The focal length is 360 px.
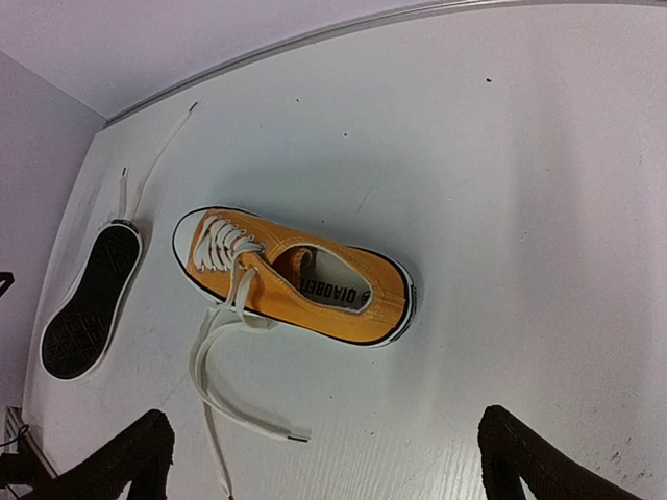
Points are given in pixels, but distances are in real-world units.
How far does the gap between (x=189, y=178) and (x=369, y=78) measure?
0.251m

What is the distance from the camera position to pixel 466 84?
0.279 meters

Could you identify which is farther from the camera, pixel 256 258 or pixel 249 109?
pixel 249 109

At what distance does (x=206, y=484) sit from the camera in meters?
0.279

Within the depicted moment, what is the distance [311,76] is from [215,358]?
31.9 cm

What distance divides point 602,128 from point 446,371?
8.63 inches

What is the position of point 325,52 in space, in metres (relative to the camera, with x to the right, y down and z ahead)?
(0.000, -0.235, 0.383)

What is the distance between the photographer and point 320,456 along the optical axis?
0.792 feet

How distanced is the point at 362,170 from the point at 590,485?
0.281m

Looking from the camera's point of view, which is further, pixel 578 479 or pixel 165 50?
pixel 165 50

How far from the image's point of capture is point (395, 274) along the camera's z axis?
219 millimetres

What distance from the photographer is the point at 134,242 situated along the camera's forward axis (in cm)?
41.0

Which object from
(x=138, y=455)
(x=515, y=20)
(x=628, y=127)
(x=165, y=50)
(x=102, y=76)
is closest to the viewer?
(x=138, y=455)

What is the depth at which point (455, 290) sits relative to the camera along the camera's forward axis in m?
0.235

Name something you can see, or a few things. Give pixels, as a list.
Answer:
- upright shoe [302,282]

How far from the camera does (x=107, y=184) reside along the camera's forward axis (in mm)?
568

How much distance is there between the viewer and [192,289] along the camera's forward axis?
36.1cm

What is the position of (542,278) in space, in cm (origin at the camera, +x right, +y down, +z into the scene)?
(14.3, 1.8, 20.7)
